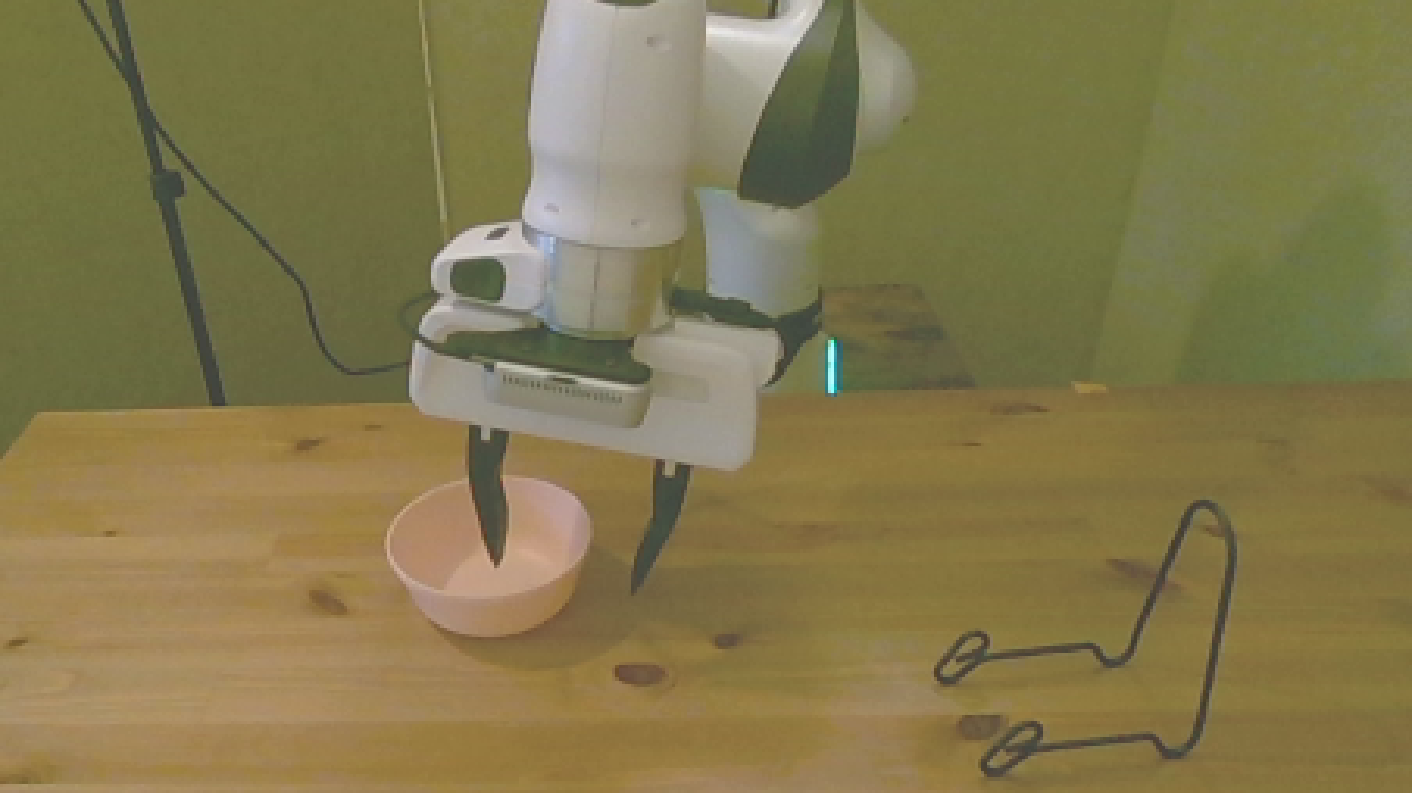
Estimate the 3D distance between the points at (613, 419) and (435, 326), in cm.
11.0
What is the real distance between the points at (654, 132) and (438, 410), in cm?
20.7
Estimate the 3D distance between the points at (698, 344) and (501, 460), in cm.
14.1
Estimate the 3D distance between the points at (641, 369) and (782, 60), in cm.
17.8
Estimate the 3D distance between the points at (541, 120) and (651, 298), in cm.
10.5
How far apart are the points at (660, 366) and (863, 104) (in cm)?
17.9
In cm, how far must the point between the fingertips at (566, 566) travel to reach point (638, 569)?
4.9
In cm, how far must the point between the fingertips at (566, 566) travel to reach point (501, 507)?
5.8
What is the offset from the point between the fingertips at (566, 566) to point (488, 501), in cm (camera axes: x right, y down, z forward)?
-4.6, -4.0, -2.2
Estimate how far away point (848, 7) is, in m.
0.674
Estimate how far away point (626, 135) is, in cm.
58.9
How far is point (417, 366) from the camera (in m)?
0.695
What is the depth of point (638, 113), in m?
0.585
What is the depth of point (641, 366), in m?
0.670
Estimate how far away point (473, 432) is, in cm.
71.8
